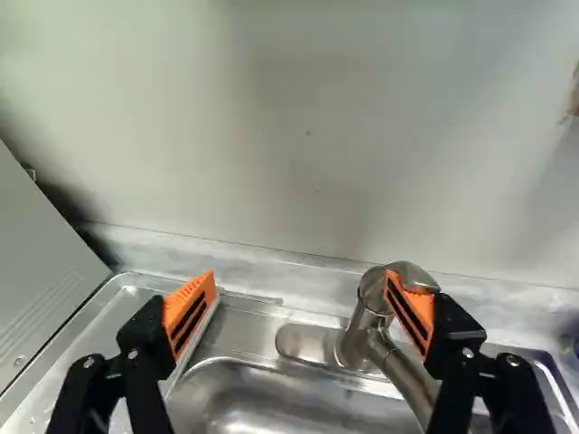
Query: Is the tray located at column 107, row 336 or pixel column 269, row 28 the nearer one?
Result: Pixel column 269, row 28.
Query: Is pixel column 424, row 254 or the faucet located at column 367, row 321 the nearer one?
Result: The faucet located at column 367, row 321.
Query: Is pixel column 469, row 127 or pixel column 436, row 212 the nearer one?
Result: Pixel column 469, row 127.
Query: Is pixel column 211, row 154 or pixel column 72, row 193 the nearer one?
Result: Pixel column 211, row 154.
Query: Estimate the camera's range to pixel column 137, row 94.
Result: About 249mm.
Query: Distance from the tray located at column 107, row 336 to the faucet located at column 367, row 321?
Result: About 429mm.
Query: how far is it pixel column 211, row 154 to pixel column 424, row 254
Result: About 341mm.
